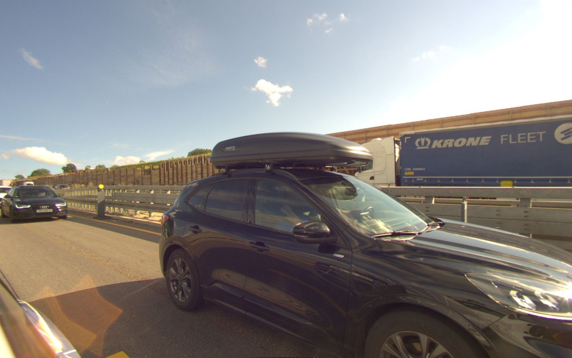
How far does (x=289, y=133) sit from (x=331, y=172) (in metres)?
0.91

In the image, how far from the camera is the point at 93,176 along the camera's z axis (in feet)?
210

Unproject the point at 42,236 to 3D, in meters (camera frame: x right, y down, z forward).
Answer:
(-6.97, 1.64, 8.66)

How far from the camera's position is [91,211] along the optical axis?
52.0ft

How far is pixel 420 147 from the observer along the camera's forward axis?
17.3 m

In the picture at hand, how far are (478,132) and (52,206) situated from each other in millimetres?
19071

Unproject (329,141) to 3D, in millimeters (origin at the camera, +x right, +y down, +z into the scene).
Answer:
(4061, -3025, 25261)

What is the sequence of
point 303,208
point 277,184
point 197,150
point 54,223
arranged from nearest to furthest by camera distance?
point 277,184, point 303,208, point 197,150, point 54,223

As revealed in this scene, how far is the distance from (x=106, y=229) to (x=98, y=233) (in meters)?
1.02

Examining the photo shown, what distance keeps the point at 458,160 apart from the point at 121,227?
14481 millimetres

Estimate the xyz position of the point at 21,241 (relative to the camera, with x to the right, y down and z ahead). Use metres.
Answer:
(-6.87, 1.62, 7.86)

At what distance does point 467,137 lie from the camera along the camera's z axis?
13.7m

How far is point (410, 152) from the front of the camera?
15436mm

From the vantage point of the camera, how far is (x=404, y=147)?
15.7m

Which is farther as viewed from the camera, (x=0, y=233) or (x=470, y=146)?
(x=470, y=146)

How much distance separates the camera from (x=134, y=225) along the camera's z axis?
10.7 m

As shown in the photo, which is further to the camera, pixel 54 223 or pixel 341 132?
pixel 341 132

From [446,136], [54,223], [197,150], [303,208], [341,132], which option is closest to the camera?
[303,208]

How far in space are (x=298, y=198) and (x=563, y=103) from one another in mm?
19464

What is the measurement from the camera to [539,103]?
649 inches

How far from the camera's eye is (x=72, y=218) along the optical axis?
1330 cm

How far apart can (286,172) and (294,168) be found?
1.06ft

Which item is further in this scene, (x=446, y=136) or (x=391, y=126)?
(x=391, y=126)
